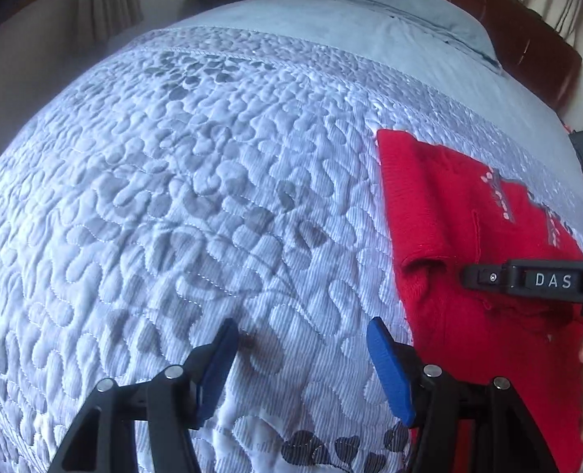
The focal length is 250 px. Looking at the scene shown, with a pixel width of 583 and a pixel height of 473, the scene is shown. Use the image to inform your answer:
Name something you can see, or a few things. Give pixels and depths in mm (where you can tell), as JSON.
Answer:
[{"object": "sweater", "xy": [459, 231], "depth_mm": 175}, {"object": "quilted bedspread", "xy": [179, 206], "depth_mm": 161}, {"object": "brown headboard", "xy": [545, 54]}]

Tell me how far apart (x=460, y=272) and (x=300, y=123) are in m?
0.190

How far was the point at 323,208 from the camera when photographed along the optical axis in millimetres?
183

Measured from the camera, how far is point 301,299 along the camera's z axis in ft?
0.471

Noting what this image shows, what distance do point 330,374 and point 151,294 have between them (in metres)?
0.110

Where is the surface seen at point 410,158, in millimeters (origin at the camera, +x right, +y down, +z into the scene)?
(103, -71, 198)

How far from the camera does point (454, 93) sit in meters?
0.390

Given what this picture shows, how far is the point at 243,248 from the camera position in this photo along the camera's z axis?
0.506 feet

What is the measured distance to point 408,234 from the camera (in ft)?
0.519

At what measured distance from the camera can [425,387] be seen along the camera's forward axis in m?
0.063

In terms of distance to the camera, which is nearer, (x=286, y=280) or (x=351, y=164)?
(x=286, y=280)

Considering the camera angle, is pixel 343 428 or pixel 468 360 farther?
pixel 468 360

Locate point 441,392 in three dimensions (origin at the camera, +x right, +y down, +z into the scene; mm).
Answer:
(46, 47, 57)

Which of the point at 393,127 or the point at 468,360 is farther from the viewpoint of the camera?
the point at 393,127

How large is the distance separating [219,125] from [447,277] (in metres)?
0.226

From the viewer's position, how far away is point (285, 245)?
16.1 cm

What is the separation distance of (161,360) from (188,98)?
0.812ft

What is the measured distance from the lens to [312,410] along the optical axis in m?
0.110
